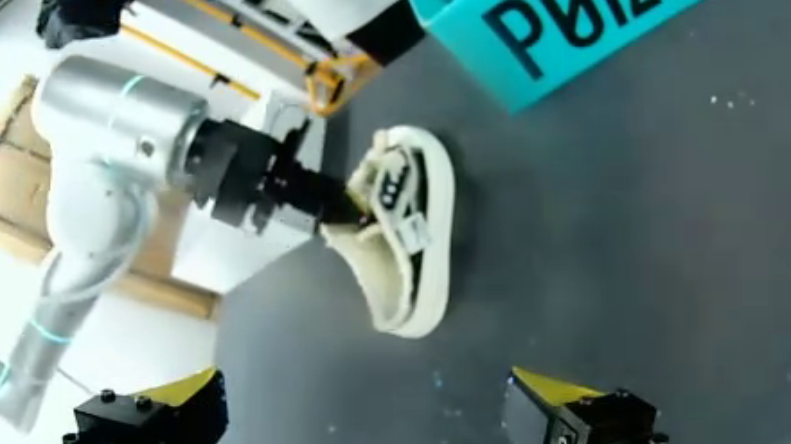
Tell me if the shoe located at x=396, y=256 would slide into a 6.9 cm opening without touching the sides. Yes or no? no
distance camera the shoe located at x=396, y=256 around 36.4 cm
